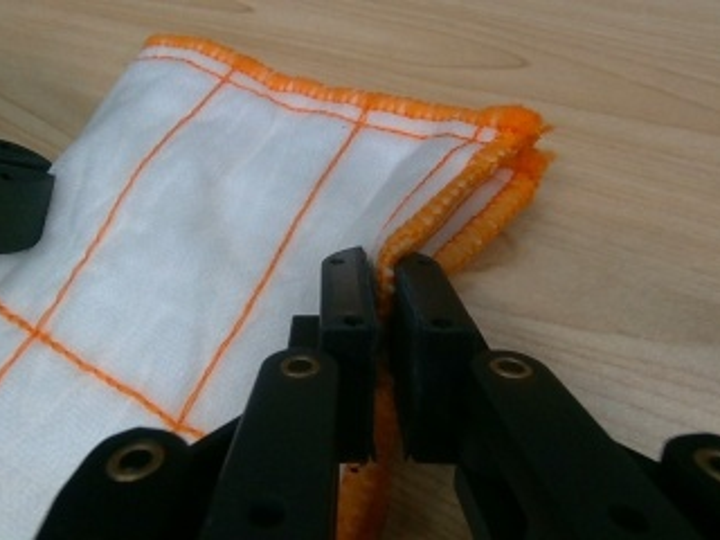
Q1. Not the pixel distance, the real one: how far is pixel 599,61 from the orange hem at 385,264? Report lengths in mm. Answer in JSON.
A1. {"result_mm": 106}

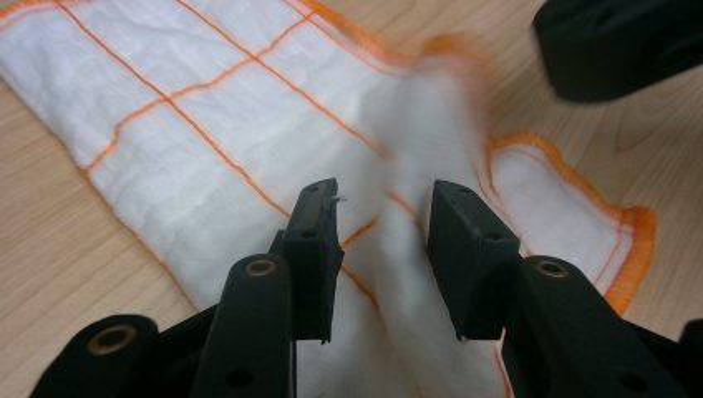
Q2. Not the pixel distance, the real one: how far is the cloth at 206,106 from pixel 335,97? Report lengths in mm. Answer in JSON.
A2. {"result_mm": 53}

